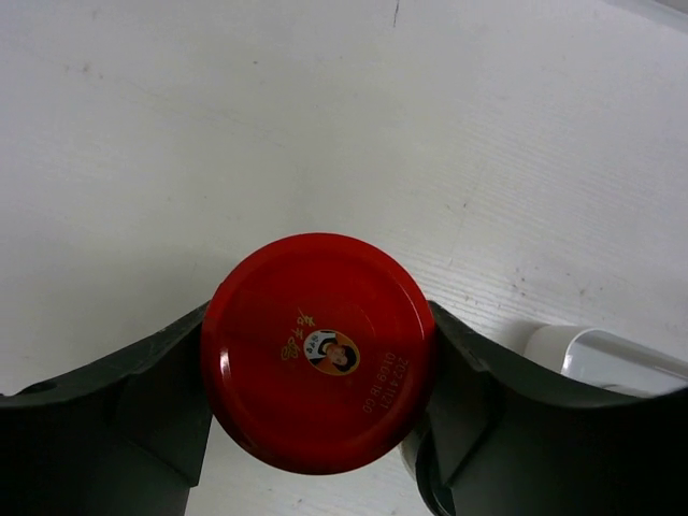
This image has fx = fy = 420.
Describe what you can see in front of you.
I'm looking down at a pale, slightly marked surface, with a round red lid between my two dark gripper fingers. The lid has a small portrait, yellow-green writing and a printed date code on it. Part of a white object is visible at the right, and another object is partly hidden behind my right finger.
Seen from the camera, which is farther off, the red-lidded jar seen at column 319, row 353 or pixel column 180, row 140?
Pixel column 180, row 140
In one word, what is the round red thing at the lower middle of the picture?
Lid
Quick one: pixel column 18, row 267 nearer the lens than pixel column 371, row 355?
Nope
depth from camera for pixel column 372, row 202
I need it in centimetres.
25.8 centimetres
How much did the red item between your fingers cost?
I can't tell its price from this photo.
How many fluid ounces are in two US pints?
There are 32 US fluid ounces in two US pints.
